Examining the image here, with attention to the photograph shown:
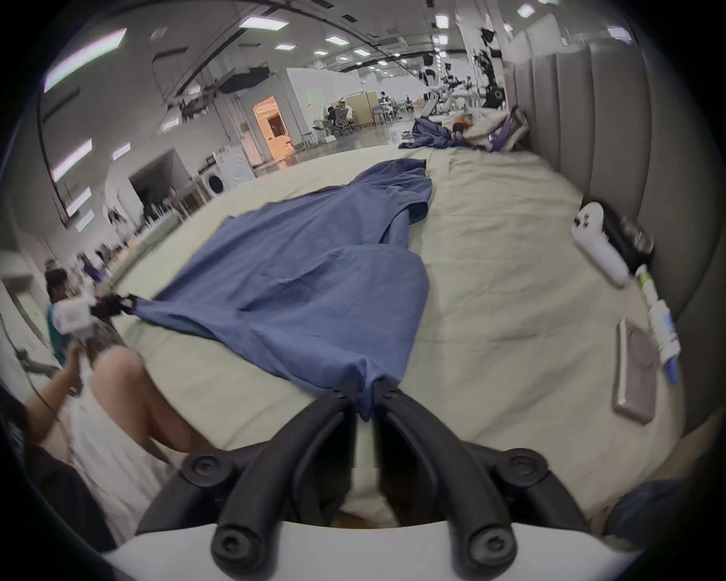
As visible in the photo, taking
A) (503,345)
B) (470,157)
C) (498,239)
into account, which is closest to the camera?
(503,345)

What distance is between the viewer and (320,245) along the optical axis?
316mm

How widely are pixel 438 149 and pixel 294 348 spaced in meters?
0.778

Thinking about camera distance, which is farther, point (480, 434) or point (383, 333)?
point (383, 333)

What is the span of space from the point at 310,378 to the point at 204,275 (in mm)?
368

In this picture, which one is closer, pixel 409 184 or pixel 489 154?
pixel 409 184

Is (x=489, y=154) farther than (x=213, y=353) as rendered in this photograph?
Yes

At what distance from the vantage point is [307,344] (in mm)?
166

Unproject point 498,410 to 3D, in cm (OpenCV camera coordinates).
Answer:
(9.9, 8.8, 12.1)

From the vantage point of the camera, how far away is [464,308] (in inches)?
7.47

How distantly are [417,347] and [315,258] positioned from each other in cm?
18.5

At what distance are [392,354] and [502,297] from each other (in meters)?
0.126

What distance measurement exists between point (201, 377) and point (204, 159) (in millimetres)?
8293

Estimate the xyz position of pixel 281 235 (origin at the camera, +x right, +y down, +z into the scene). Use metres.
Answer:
(-0.154, -0.105, 0.380)

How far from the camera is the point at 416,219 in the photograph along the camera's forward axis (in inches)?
12.21

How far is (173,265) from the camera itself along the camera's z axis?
0.509 metres

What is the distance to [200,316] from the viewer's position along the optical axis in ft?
0.814

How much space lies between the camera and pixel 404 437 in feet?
0.210

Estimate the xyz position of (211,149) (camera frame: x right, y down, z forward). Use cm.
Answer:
(-514.3, -481.3, 508.6)

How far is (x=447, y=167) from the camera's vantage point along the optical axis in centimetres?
45.8

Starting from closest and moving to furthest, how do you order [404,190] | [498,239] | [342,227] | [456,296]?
[456,296]
[498,239]
[342,227]
[404,190]

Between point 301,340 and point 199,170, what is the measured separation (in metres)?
3.885

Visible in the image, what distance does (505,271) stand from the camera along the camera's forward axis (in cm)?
20.5
